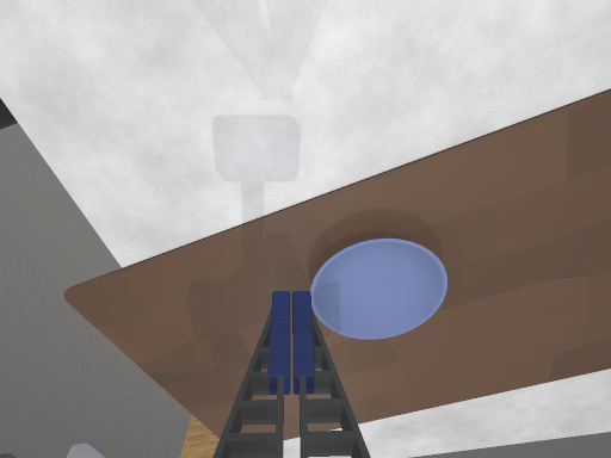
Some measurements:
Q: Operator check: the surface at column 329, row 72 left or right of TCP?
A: Right.
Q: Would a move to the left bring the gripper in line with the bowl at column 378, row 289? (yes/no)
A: No.
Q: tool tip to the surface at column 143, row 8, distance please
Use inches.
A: Approx. 7.0 in.
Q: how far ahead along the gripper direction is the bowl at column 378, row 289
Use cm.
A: Approx. 10.2 cm.
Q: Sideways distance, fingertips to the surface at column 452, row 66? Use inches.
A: 3.9 in right.
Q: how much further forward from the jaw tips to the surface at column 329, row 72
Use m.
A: Approx. 0.120 m.
